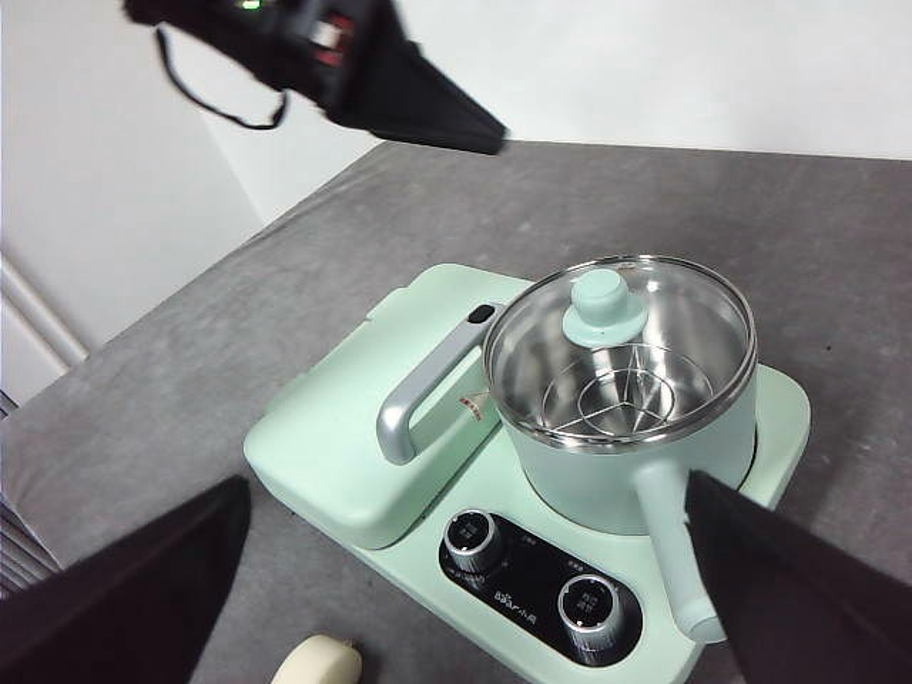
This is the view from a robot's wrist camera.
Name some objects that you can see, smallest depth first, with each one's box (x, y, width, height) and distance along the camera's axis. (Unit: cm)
1. light green cooking pot: [378, 255, 379, 388]; 40.0 cm
2. mint green electric cooker: [245, 256, 564, 428]; 44.7 cm

